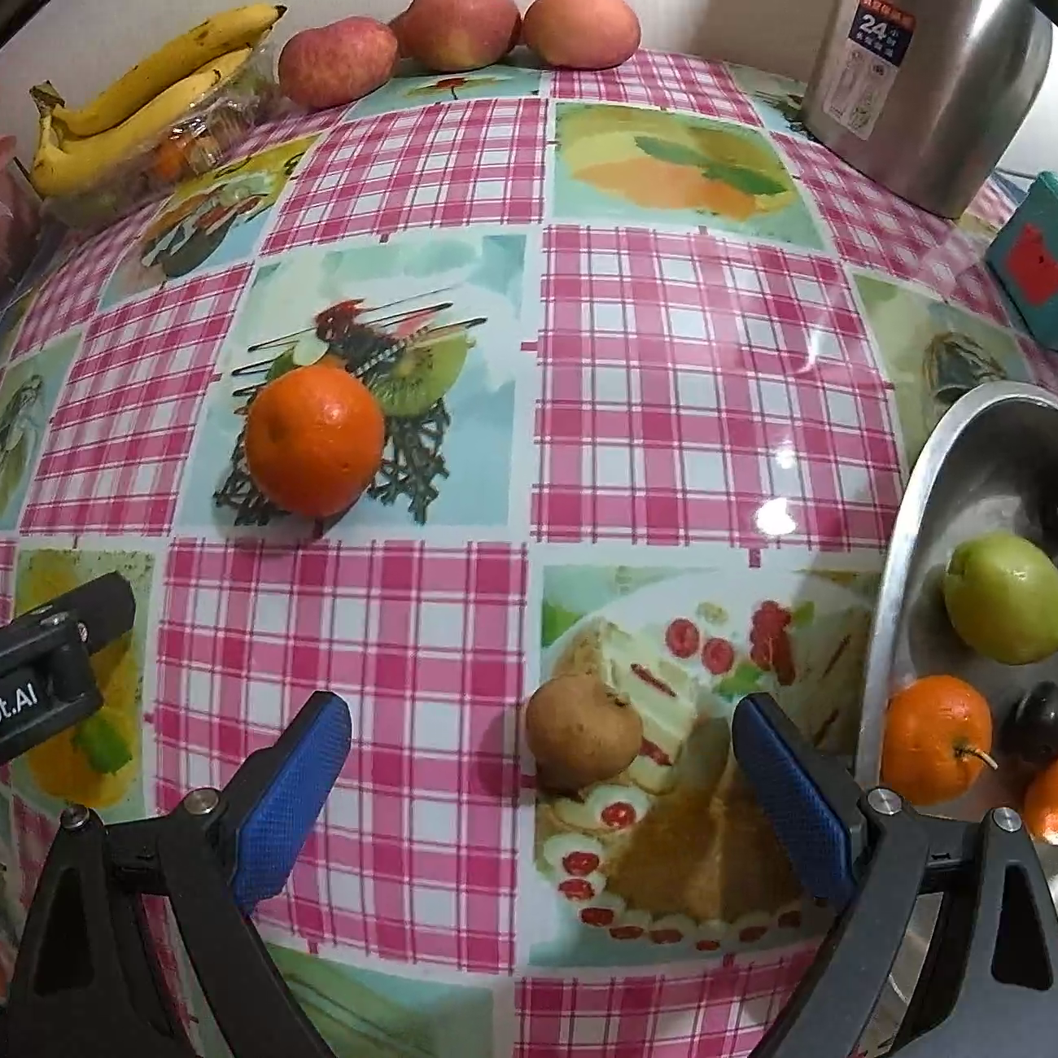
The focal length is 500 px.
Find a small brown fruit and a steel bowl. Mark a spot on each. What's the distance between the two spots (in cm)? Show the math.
Small brown fruit: at (582, 735), depth ≈ 9.8 cm
Steel bowl: at (916, 521), depth ≈ 9.5 cm
Difference across the image ≈ 9.4 cm
Depth difference = 9.8 − 9.5 = 0.3 cm
Total distance = √(difference across the image² + depth difference²) = √(9.4² + 0.3²) = 9.4 cm
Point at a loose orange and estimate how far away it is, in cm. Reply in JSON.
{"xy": [315, 439], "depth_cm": 10.7}
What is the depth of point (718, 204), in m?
0.157
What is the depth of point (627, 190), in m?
0.159
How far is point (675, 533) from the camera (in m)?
0.129
